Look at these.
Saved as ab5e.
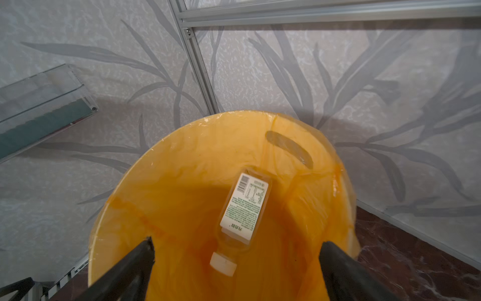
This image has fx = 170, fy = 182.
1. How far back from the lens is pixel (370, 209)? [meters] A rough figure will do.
0.41
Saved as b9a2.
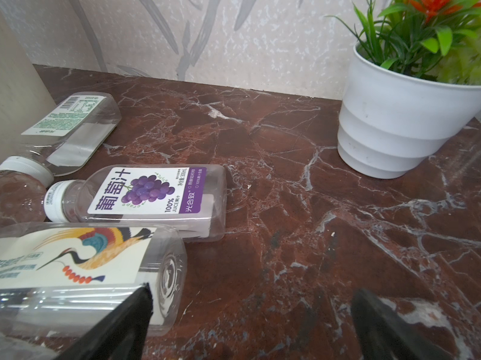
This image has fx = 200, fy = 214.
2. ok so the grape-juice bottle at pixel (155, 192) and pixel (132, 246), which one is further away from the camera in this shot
grape-juice bottle at pixel (155, 192)
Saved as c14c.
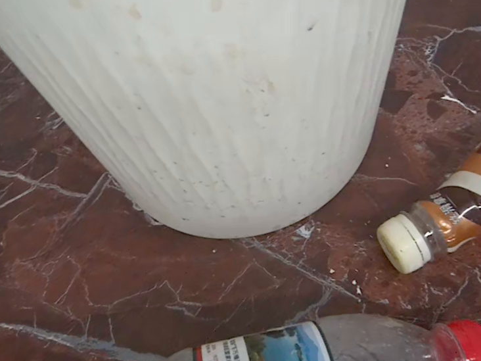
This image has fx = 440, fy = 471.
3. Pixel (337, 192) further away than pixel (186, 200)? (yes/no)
yes
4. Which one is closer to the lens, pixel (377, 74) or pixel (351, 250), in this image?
pixel (377, 74)
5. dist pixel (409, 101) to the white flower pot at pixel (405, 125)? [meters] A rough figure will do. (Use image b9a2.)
0.02
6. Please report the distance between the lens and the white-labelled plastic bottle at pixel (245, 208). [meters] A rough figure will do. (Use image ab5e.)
0.27
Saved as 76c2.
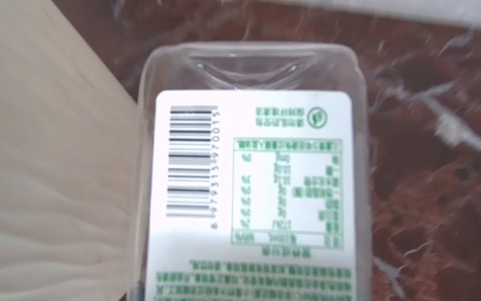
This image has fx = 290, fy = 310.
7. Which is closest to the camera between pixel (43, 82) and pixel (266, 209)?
pixel (266, 209)
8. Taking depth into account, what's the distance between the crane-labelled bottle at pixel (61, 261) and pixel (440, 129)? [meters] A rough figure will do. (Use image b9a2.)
0.30
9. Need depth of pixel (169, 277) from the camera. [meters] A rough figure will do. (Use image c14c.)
0.31
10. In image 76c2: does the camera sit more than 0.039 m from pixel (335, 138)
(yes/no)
yes
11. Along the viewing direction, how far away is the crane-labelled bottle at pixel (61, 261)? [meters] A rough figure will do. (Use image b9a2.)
0.12
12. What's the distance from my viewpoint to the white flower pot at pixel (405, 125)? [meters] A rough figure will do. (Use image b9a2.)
0.18
